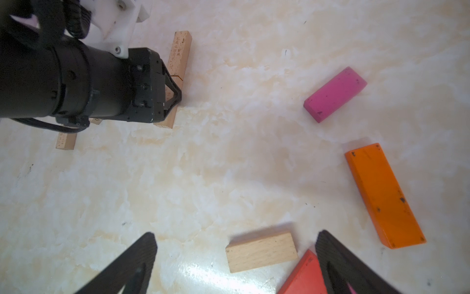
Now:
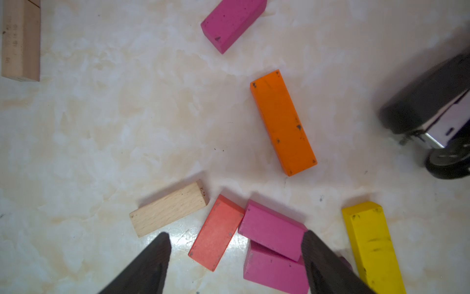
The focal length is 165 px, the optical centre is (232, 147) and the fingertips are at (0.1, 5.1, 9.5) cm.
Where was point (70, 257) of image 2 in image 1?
[165, 274]
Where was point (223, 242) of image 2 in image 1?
out of view
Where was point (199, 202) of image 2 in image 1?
[291, 254]
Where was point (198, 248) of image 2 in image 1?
out of view
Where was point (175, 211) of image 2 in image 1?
[267, 256]
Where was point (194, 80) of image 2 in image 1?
[291, 141]
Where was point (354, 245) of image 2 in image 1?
out of view
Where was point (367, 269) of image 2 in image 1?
out of view
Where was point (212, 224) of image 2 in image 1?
[303, 279]
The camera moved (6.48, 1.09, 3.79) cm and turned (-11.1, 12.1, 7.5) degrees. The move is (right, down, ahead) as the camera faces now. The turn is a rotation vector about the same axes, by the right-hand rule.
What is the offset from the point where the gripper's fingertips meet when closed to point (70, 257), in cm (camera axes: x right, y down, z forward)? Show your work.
In image 1: (165, 274)
Lens distortion: small
Without the rotation = (165, 274) rotated by (11.1, -12.1, -7.5) degrees = (148, 248)
Parallax in x = 148 - 70 = 78 px
Pixels from centre = 148 - 232 = -84 px
Depth = (focal length * move right - pixels from centre * move ahead) / parallax = (165 * 6.48 - (-84) * 3.79) / 78 = (1069.2 - (-318.36)) / 78 = 1387.56 / 78 = 17.8 cm
Right of the camera ≈ -17.6 cm
Down from the camera ≈ 11.1 cm
Offset = (right, down, depth) - fingertips = (-17.6, 11.1, 17.8) - (0.1, 5.1, 9.5) = (-17.7, 6.0, 8.3) cm
Would the fingertips close on that exact spot? no
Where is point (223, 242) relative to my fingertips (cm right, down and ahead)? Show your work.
In image 1: out of view, so can't triangulate
Depth by eye ≈ 15.8 cm
Right of the camera ≈ -0.9 cm
Down from the camera ≈ 8.5 cm
Offset = (right, down, depth) - fingertips = (-0.9, 8.5, 15.8) - (0.1, 5.1, 9.5) = (-1.0, 3.4, 6.3) cm
Would the fingertips close on that exact spot? no
